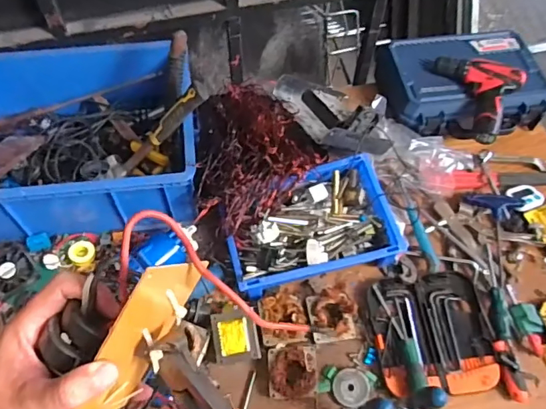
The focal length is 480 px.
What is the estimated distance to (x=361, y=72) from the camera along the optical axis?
4.524 feet

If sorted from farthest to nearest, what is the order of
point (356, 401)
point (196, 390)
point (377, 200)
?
point (377, 200) → point (356, 401) → point (196, 390)

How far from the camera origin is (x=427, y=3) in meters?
1.92

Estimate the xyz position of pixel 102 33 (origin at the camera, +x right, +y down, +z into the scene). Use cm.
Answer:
(-37.4, -37.4, 104.1)

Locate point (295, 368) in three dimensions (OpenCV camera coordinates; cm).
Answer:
(3.9, 28.4, 82.2)

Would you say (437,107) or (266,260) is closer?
(266,260)

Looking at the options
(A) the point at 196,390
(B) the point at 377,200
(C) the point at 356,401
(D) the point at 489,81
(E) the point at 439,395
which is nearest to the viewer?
(A) the point at 196,390

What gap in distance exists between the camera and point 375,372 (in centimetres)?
84.2

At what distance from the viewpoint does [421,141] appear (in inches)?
40.69

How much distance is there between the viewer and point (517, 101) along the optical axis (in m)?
1.06

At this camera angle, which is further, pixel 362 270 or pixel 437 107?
pixel 437 107

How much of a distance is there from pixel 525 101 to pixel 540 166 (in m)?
0.15

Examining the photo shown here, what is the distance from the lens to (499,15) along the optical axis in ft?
5.87

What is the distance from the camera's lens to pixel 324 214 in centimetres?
91.2

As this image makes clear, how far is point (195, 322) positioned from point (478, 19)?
157.4 centimetres

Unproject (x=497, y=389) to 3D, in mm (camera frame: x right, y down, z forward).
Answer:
(393, 324, 834)

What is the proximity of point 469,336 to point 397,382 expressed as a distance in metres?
0.17

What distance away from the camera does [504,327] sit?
2.836 ft

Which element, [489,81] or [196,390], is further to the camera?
[489,81]

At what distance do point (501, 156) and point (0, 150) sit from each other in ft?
3.58

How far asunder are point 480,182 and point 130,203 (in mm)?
741

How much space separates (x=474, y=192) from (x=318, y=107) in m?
0.38

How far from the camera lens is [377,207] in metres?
0.91
